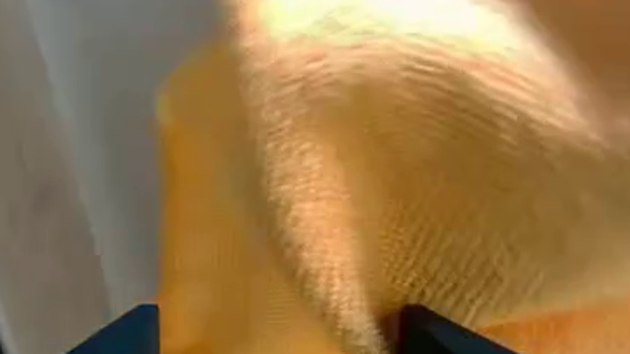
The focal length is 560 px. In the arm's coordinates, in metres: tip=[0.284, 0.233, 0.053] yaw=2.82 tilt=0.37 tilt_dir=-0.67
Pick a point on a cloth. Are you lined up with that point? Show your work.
Cloth: pixel (476, 122)
Spot straight below the gripper: (302, 318)
Offset right in the image ≈ 0.030 m
Offset up in the image ≈ 0.040 m
Image right, in the arm's axes = (cos(yaw), sin(yaw)) = (cos(2.82), sin(2.82)) = (-0.949, 0.316)
Image up, in the arm's axes = (-sin(yaw), cos(yaw)) = (-0.316, -0.949)
Move = offset right × image right + offset up × image up = 0.030 × (-0.949, 0.316) + 0.040 × (-0.316, -0.949) = (-0.041, -0.028) m
Target = tip + move = (0.284, 0.233) + (-0.041, -0.028) = (0.243, 0.205) m
Length of the move = √((-0.041)² + (-0.028)²) = 0.050 m
Lined up (within 0.02 m)? 0.050 ≥ 0.02, so no
